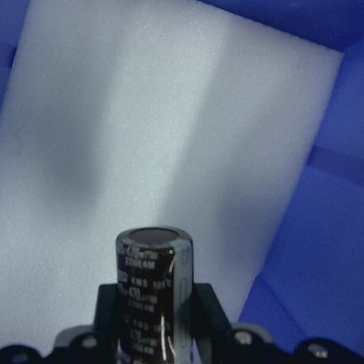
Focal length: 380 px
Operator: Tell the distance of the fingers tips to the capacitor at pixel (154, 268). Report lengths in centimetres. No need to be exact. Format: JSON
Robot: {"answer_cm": 4}
